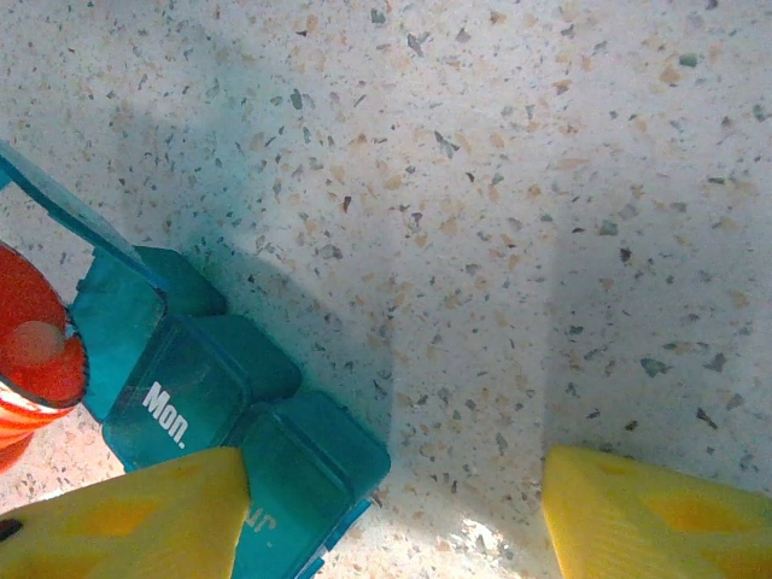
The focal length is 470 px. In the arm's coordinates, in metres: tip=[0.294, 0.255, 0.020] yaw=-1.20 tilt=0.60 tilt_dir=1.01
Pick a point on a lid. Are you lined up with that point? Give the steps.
Lid: pixel (62, 204)
Where the gripper would land if it went straight down: (415, 451)
Offset right in the image ≈ -0.061 m
Offset up in the image ≈ 0.053 m
Image right, in the arm's axes = (cos(yaw), sin(yaw)) = (cos(-1.20), sin(-1.20)) = (0.362, -0.932)
Image up, in the arm's axes = (-sin(yaw), cos(yaw)) = (0.932, 0.362)
Move = offset right × image right + offset up × image up = -0.061 × (0.362, -0.932) + 0.053 × (0.932, 0.362) = (0.027, 0.076) m
Target = tip + move = (0.294, 0.255) + (0.027, 0.076) = (0.321, 0.331) m
Distance to move = √(0.027² + 0.076²) = 0.081 m
Lined up (within 0.02 m)? 0.081 ≥ 0.02, so no
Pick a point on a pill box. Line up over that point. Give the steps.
Pill box: pixel (228, 410)
Where the gripper would land if it went straight down: (415, 451)
Offset right in the image ≈ -0.033 m
Offset up in the image ≈ 0.011 m
Image right, in the arm's axes = (cos(yaw), sin(yaw)) = (cos(-1.20), sin(-1.20)) = (0.362, -0.932)
Image up, in the arm's axes = (-sin(yaw), cos(yaw)) = (0.932, 0.362)
Move = offset right × image right + offset up × image up = -0.033 × (0.362, -0.932) + 0.011 × (0.932, 0.362) = (-0.002, 0.035) m
Target = tip + move = (0.294, 0.255) + (-0.002, 0.035) = (0.292, 0.290) m
Distance to move = √((-0.002)² + 0.035²) = 0.035 m
Lined up already (within 0.02 m)? 0.035 ≥ 0.02, so no
